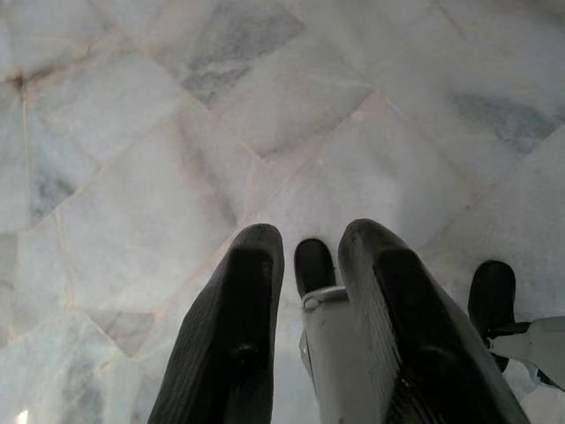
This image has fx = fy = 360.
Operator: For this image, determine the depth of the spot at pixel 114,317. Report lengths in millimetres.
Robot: Roughly 688 millimetres.
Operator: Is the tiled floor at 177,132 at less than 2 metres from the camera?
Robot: Yes.
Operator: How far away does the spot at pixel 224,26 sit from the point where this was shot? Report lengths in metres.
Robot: Roughly 0.699 metres.
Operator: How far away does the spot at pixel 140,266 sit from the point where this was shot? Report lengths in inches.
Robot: Roughly 27.1 inches.
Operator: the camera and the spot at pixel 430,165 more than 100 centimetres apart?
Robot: No.
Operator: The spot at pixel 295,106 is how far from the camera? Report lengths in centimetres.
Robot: Roughly 68.0 centimetres.
